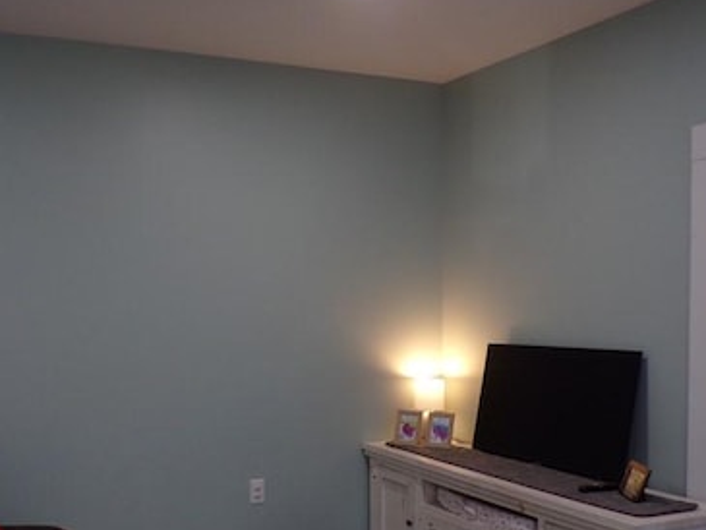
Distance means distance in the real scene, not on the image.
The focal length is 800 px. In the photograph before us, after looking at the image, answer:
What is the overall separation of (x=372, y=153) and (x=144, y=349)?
1.56m

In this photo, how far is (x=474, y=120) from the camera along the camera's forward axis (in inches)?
166

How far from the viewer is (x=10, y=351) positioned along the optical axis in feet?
10.8

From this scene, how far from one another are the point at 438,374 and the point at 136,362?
166cm

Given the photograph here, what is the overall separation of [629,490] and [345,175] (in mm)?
2018

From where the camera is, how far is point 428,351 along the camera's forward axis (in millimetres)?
4330

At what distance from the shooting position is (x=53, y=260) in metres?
3.40

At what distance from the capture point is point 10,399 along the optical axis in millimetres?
3280

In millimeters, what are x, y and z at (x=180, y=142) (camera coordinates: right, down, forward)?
(-810, -574, 3712)

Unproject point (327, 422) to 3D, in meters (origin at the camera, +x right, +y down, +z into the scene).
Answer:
(-0.13, 0.80, 4.02)

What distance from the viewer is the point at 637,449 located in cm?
327

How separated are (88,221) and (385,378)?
1722 millimetres

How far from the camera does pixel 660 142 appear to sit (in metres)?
3.25

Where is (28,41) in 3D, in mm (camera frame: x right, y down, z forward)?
(-1415, -973, 3399)

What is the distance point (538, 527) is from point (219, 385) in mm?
1558

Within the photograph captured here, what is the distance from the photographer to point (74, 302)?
11.3 feet

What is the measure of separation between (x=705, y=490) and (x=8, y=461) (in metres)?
2.75

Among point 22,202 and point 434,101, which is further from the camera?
point 434,101

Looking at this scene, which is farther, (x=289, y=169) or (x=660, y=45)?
(x=289, y=169)

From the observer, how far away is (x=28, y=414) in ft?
10.9

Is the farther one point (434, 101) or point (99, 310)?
point (434, 101)
